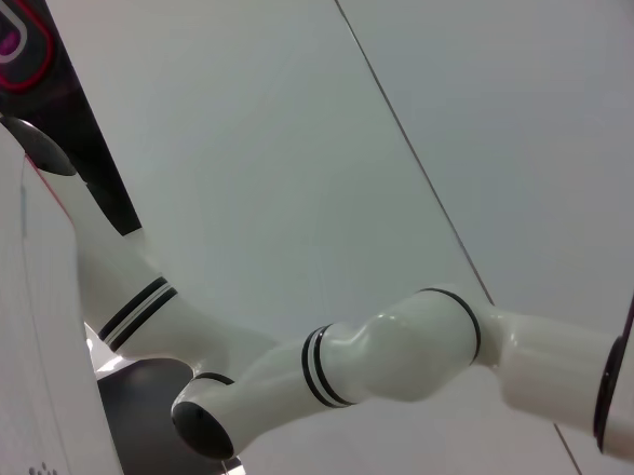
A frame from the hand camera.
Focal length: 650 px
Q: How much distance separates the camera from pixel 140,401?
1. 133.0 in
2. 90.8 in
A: 1
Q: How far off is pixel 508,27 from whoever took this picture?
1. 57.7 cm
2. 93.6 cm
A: 2
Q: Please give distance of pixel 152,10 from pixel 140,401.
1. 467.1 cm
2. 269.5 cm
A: 2
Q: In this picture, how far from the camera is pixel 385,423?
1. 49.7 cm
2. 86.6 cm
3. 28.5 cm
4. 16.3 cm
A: 2
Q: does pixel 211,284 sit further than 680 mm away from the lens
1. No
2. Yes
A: 2
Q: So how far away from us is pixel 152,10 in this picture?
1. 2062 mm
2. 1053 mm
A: 2
